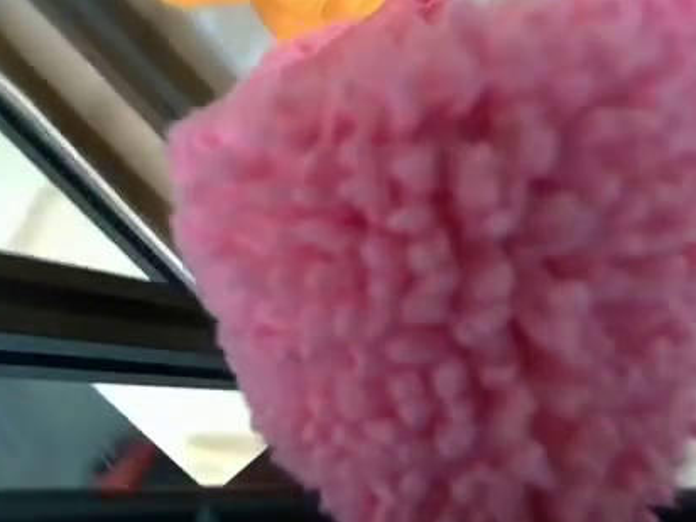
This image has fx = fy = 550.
Q1. How far is pixel (98, 108) from me, looking through this camera? Give it in cm.
A1. 21.7 centimeters

Q2. camera to the fluffy pink microfiber towel at (494, 259) distance pls
Give it in cm.
A2. 5.6 centimeters

Q3. Need the farther of pixel (325, 16) and pixel (146, 473) from the camera.
A3. pixel (146, 473)

Q4. Camera-to-pixel (85, 149) range? Give it in cm.
A4. 22.6 centimeters

Q5. What is the distance between the camera and pixel (115, 441)? Give it in cm.
A5. 158.4 centimeters

